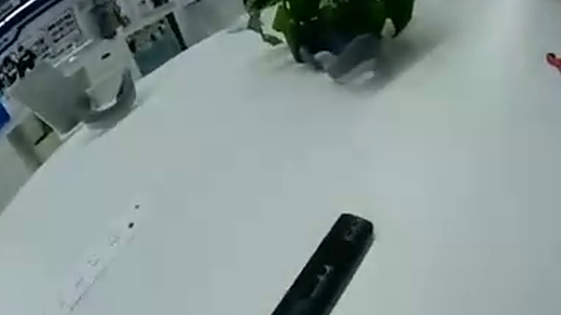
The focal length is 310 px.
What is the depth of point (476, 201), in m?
0.303
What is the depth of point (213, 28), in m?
2.235
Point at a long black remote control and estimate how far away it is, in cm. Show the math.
Location: (307, 303)
Edge pixels: (300, 274), (337, 299)
Span in pixels = sqrt((337 - 300)^2 + (299 - 274)^2) = 45 px
Real span: about 3.9 cm
Depth = focal length * real span / span in pixels = 310 * 3.9 / 45 = 26.9 cm
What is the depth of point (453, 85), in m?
0.460
